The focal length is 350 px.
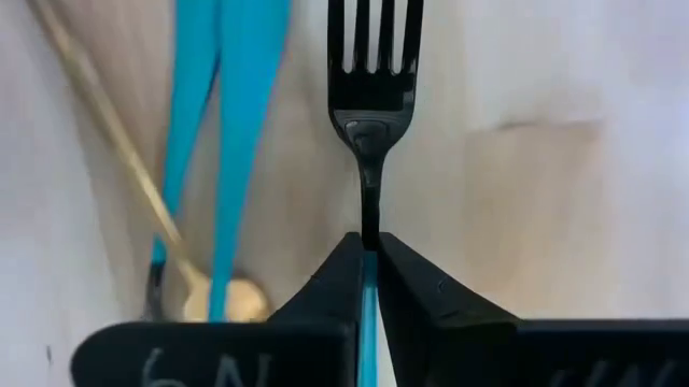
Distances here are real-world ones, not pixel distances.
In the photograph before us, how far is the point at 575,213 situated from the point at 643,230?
0.076 feet

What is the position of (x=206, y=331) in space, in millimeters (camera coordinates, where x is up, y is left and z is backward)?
(-14, 13, -34)

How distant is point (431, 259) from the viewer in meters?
0.114

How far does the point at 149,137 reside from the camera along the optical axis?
109mm

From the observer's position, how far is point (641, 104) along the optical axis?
4.24 inches

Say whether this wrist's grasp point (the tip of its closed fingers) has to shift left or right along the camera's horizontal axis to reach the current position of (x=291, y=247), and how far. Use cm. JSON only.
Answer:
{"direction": "left", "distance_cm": 2.7}

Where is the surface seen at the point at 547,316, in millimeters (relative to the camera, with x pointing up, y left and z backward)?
(-42, -68, -116)

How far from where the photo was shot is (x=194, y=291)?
11.1cm

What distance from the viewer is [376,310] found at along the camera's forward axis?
101 mm

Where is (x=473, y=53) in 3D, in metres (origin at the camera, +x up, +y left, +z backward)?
(0.042, -0.040, -0.106)

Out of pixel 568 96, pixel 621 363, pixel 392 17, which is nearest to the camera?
pixel 621 363

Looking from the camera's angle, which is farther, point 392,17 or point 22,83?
point 22,83

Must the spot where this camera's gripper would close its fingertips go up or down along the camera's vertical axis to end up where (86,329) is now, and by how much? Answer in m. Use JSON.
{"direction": "down", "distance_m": 0.028}

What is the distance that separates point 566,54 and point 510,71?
1.8 cm

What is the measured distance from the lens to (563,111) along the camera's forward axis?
108mm

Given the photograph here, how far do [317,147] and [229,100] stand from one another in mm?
30

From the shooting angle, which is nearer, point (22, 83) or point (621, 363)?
point (621, 363)

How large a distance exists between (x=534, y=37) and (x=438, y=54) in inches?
1.16

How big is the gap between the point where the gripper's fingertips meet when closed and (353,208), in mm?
15

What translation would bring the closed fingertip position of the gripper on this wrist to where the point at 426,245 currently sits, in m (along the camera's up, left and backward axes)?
(0.001, -0.017, -0.004)

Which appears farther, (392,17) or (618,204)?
(618,204)

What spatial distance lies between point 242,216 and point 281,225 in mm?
13

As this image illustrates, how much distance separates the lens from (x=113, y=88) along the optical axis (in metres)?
0.108

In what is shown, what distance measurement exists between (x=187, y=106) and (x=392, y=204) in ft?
0.229

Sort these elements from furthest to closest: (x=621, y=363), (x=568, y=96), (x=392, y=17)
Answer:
(x=568, y=96) → (x=392, y=17) → (x=621, y=363)

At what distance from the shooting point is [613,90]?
0.107 metres

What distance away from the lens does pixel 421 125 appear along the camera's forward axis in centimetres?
10.9
